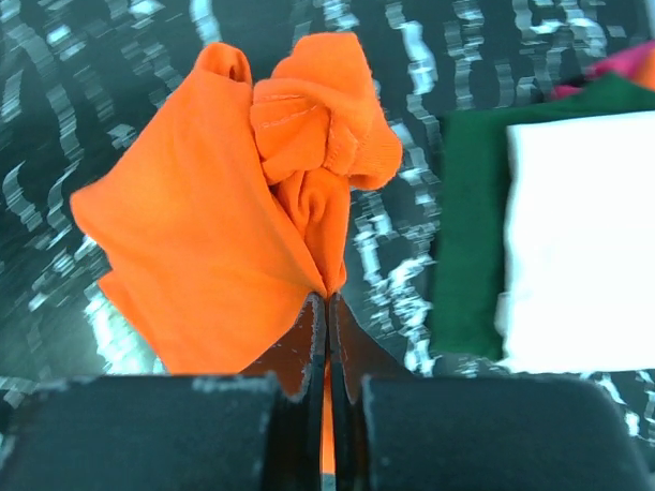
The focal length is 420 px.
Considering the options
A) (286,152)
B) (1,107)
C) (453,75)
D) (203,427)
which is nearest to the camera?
(203,427)

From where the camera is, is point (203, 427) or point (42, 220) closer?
point (203, 427)

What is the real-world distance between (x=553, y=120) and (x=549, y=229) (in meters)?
0.075

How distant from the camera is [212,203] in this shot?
0.156 meters

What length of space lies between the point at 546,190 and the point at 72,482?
0.976 ft

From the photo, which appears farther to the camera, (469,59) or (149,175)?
(469,59)

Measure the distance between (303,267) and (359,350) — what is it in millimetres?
57

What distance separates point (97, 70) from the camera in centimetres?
27.5

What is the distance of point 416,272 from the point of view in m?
0.314

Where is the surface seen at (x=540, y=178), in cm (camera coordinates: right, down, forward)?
(14.0, -4.4, 27.3)

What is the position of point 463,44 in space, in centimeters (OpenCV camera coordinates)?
(10.2, -15.1, 31.3)

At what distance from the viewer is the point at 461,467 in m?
0.029

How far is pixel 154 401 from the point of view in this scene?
0.108ft

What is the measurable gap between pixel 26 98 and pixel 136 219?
174 millimetres

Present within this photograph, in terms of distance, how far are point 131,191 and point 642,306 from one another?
30.8cm

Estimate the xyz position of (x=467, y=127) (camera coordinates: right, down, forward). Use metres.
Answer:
(0.101, -0.085, 0.300)

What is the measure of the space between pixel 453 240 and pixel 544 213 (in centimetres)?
6.3

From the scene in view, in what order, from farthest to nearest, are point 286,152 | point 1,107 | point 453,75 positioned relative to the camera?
point 453,75 > point 1,107 > point 286,152

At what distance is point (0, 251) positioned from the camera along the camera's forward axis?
27.0cm

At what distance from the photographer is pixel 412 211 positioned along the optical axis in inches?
12.26

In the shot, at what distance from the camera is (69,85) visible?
273 millimetres

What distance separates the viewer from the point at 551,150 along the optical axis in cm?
27.0

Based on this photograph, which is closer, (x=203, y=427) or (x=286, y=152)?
(x=203, y=427)
